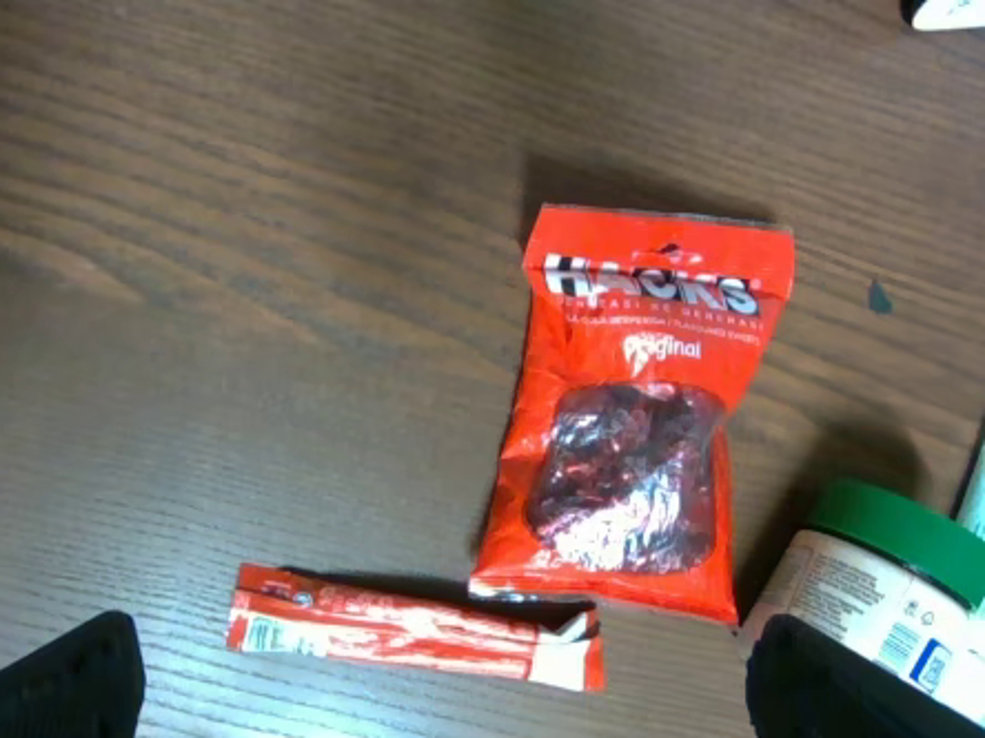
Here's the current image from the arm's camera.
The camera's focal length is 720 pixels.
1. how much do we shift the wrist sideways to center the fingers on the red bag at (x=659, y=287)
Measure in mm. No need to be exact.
right by 85 millimetres
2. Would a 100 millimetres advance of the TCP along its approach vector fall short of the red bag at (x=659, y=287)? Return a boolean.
true
